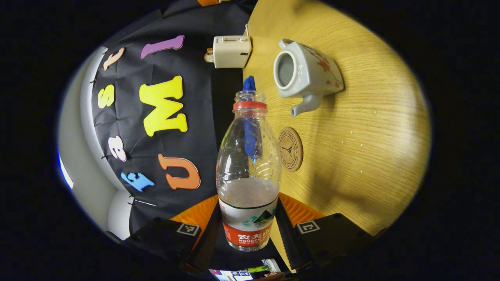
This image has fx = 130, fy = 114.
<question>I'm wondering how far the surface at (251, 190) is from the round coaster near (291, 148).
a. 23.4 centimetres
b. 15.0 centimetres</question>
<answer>b. 15.0 centimetres</answer>
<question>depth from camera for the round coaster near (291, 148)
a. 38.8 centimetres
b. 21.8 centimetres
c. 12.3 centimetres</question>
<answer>b. 21.8 centimetres</answer>
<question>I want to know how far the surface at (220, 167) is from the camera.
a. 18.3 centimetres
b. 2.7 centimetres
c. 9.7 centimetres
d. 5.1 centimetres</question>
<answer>c. 9.7 centimetres</answer>
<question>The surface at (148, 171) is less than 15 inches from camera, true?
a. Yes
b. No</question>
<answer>b. No</answer>
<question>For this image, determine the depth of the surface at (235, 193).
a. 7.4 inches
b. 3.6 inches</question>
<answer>b. 3.6 inches</answer>
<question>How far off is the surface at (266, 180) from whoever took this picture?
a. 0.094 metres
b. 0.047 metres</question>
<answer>a. 0.094 metres</answer>
